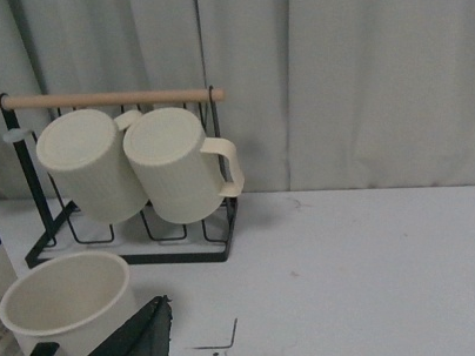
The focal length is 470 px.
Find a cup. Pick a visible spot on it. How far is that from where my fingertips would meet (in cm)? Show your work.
Where the fingertips would meet: pixel (341, 298), depth: about 10.0 cm
Cup: pixel (169, 152), depth: about 42.8 cm
Forward = object depth - fingertip depth = 42.8 - 10.0 = 32.8 cm
Right of the fingertips: about -13.2 cm
Down from the fingertips: about -6.0 cm
Distance = sqrt(forward^2 + right^2 + down^2) = sqrt(32.8^2 + (-13.2)^2 + (-6.0)^2) = 35.9 cm
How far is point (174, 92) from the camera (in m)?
0.493
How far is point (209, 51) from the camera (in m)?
0.512
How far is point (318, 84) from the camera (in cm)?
54.5
